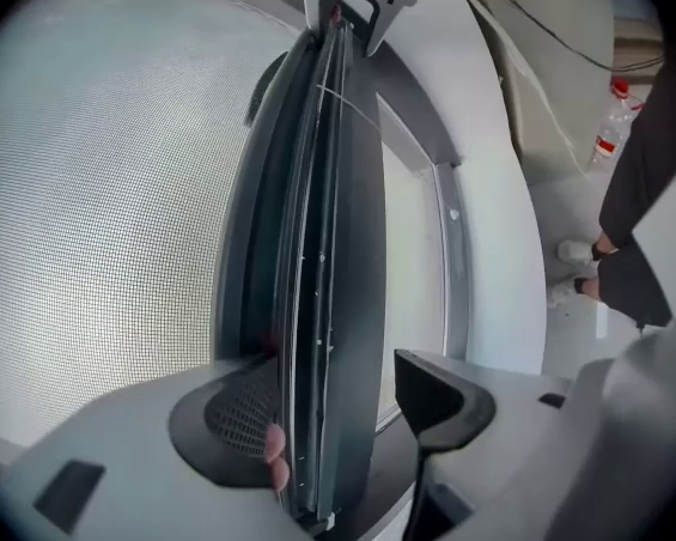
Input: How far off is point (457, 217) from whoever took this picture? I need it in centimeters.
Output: 65.0 cm.
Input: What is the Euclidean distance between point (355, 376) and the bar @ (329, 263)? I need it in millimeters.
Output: 102 mm.
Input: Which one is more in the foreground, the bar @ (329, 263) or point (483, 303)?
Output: The bar @ (329, 263).
